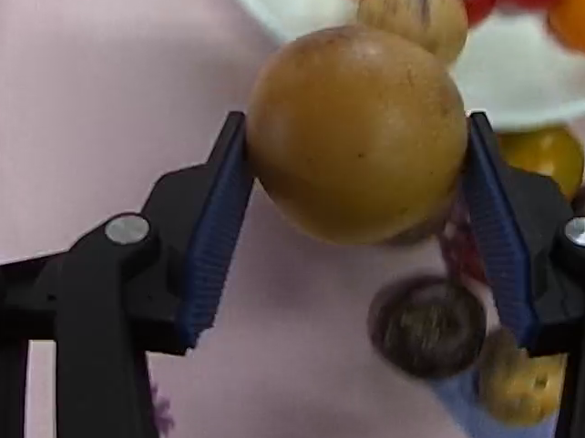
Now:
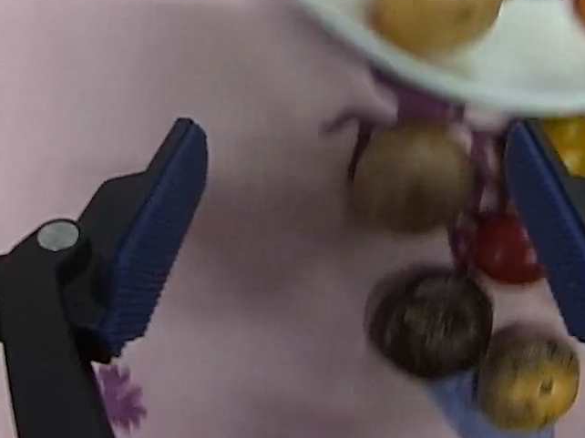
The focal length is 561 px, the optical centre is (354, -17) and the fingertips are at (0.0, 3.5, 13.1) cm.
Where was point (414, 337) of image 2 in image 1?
[412, 340]
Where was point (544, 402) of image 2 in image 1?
[539, 396]
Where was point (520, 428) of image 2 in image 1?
[520, 422]
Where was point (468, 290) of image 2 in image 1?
[460, 295]
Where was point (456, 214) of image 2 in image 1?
[444, 225]
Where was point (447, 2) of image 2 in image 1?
[412, 37]
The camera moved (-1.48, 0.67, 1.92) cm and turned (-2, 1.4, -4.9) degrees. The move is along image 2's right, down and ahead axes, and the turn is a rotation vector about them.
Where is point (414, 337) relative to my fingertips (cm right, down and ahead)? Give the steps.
In image 1: (412, 340)
Lens distortion: too large to triangulate
Estimated depth ≈ 16.0 cm
Right of the camera ≈ 2.0 cm
Down from the camera ≈ 11.9 cm
From the fingertips = (right, down, depth) − fingertips = (2.0, 11.9, 16.0) − (0.0, 3.5, 13.1) = (2.0, 8.4, 2.9) cm
Between the fingers? no
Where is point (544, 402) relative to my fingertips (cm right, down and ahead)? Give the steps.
In image 1: (539, 396)
Lens distortion: too large to triangulate
Estimated depth ≈ 14.8 cm
Right of the camera ≈ 6.7 cm
Down from the camera ≈ 14.8 cm
From the fingertips = (right, down, depth) − fingertips = (6.7, 14.8, 14.8) − (0.0, 3.5, 13.1) = (6.7, 11.3, 1.7) cm
Between the fingers? no
